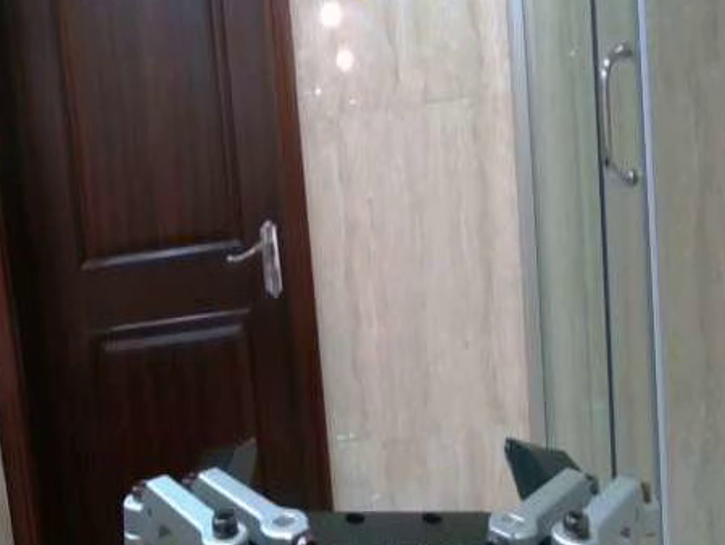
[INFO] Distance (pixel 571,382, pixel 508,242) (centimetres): 29.6
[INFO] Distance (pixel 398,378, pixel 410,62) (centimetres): 59.2
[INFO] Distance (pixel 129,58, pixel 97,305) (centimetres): 51.2
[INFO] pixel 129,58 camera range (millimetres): 1396
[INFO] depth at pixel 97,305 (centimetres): 144.1
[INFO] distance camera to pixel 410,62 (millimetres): 1294
